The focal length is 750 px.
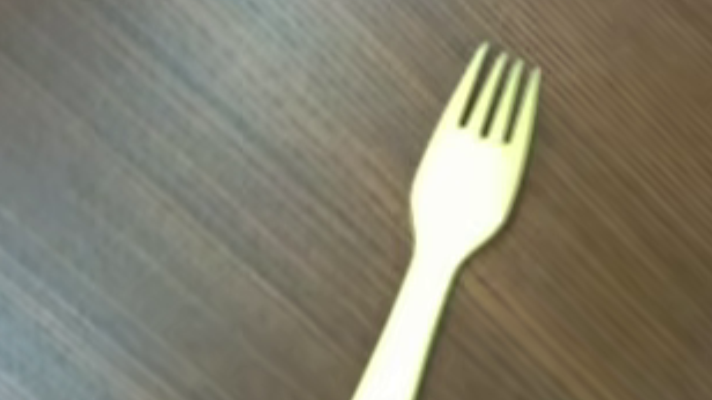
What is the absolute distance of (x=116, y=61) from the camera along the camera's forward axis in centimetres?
21.7

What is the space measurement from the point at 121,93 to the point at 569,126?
0.411 feet

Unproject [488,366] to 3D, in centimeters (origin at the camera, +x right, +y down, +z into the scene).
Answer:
(3.8, 4.7, 20.7)

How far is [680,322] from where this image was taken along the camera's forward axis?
0.20 m

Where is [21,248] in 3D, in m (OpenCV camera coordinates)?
(-0.095, 0.014, 0.218)

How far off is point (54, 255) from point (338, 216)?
8.2cm

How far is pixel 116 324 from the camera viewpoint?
0.707 feet

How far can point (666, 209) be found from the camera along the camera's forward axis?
0.669ft

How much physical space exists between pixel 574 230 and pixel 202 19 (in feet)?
0.39

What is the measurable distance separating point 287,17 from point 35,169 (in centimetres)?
8.3

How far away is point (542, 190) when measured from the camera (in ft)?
0.68

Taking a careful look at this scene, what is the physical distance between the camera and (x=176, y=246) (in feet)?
0.70

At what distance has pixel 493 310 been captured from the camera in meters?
0.21

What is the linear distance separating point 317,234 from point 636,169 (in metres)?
0.09

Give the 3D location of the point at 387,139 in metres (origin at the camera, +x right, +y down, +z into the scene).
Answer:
(0.009, -0.016, 0.211)

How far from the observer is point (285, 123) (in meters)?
0.21

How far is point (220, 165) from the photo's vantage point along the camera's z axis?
0.21 metres

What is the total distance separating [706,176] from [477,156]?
0.07 m
